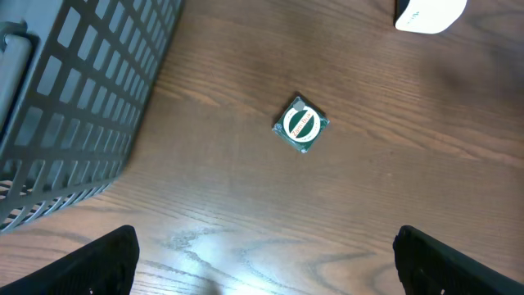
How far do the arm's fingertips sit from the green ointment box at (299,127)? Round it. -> 32 centimetres
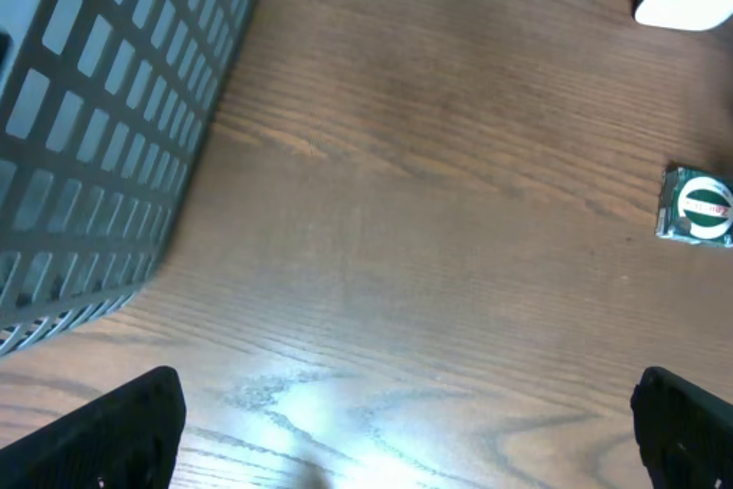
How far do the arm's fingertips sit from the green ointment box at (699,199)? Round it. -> 45 centimetres
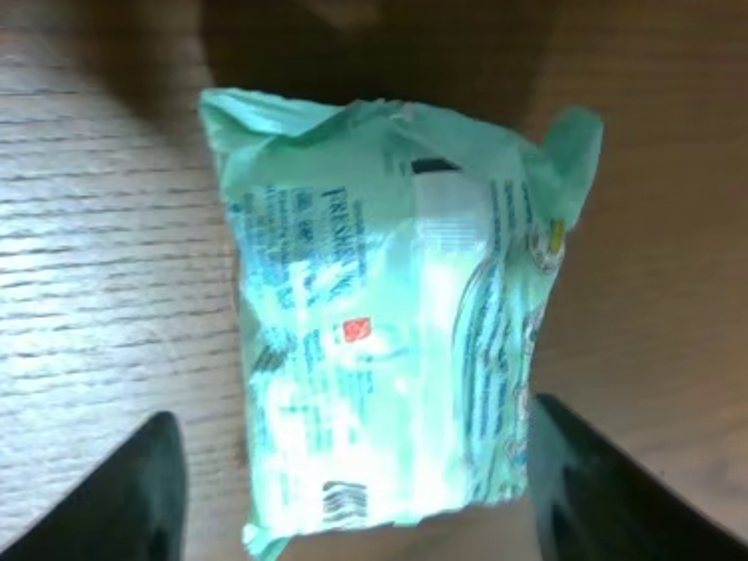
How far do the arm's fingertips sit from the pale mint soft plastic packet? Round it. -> 4 centimetres
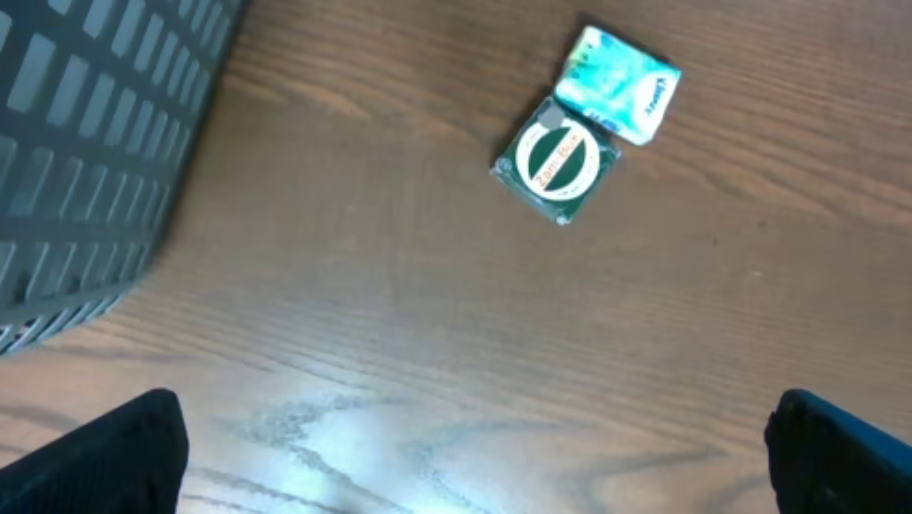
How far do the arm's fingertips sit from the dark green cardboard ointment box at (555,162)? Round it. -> 32 centimetres
